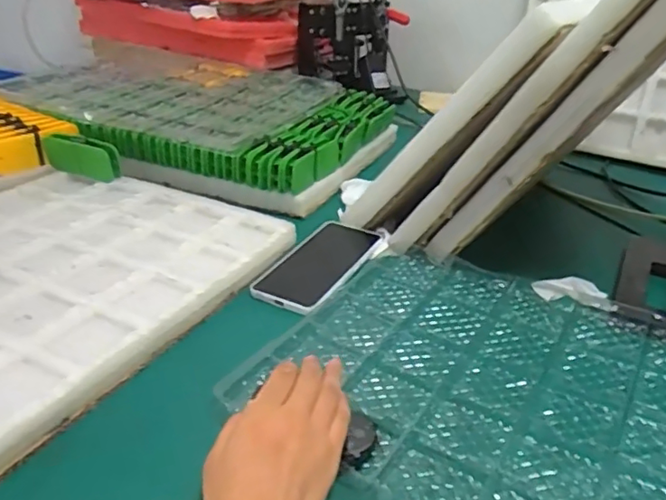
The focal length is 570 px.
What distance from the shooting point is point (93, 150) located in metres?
0.755

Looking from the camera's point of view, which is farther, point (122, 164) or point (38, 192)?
point (122, 164)

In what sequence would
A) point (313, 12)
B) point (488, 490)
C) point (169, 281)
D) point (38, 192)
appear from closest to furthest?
point (488, 490) → point (169, 281) → point (38, 192) → point (313, 12)

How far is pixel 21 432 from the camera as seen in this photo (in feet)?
1.398

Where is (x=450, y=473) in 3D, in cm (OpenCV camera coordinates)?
(8.6, 16.1, 41.3)

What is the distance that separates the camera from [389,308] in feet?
1.889

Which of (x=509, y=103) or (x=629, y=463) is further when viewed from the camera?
(x=509, y=103)

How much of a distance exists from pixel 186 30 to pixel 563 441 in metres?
0.950

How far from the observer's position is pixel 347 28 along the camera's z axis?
1114 millimetres

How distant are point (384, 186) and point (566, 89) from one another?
0.765ft

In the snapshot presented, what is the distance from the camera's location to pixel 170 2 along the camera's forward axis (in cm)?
110.2

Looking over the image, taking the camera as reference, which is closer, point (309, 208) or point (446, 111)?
point (446, 111)

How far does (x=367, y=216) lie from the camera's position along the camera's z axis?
0.685 meters

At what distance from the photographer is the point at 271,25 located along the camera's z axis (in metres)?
1.126

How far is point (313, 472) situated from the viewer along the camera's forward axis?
14.50 inches

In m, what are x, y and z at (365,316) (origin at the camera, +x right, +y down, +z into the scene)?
(0.034, 0.065, 0.570)

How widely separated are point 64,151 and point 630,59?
2.189ft

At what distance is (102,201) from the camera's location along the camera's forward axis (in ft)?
2.380

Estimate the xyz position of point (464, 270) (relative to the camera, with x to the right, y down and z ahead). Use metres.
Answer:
(0.147, 0.023, 0.622)

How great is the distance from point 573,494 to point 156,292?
0.395 m

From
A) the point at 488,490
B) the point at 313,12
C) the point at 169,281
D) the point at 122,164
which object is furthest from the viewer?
the point at 313,12

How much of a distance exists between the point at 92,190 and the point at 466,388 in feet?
1.727

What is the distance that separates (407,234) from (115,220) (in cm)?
33.5
